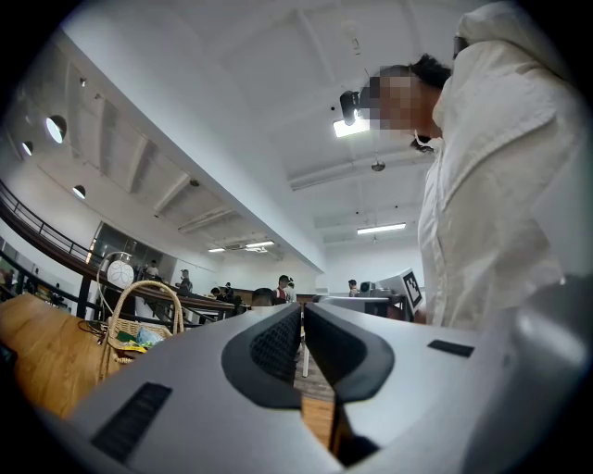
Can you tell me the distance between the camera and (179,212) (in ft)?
12.584

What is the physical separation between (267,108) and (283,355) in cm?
264.5

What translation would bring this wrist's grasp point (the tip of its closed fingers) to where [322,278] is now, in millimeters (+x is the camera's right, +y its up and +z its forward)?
(768, -1300, 4233)

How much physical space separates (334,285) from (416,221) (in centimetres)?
316.2

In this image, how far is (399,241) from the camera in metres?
3.904

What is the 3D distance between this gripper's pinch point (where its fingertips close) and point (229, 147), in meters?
2.011

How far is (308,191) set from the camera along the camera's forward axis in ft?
9.974

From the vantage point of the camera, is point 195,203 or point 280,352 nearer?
point 280,352

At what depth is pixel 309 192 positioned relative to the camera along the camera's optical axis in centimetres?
305.3

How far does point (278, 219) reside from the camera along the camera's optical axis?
2.349 m

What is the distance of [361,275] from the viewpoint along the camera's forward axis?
3.964 metres

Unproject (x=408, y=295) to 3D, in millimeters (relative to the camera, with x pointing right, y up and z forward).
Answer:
(161, -88, 167)

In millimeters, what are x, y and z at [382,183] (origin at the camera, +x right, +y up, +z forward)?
(1769, 1112, 2613)

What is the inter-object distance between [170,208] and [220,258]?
2.679 m

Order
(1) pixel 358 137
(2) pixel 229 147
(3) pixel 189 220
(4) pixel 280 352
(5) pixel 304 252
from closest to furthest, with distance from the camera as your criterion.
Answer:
(4) pixel 280 352 → (2) pixel 229 147 → (1) pixel 358 137 → (5) pixel 304 252 → (3) pixel 189 220

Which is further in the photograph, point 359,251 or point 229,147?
point 359,251

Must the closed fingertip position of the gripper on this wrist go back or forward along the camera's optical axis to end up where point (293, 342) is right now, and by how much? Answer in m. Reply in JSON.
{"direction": "back", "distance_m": 0.020}

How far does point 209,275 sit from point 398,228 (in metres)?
6.702

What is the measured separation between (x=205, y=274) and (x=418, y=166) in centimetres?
743.6

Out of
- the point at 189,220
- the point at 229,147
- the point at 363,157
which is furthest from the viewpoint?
the point at 189,220

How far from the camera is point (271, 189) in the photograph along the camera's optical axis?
2.252 metres

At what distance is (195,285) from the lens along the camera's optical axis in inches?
179.42

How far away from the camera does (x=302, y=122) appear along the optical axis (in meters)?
1.874

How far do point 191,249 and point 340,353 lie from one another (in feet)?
20.999

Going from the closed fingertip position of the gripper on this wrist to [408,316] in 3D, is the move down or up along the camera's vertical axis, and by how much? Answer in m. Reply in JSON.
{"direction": "down", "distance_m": 0.064}

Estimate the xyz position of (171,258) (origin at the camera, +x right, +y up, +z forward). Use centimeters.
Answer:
(-472.6, -84.8, 414.0)

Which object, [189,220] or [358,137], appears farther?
[189,220]
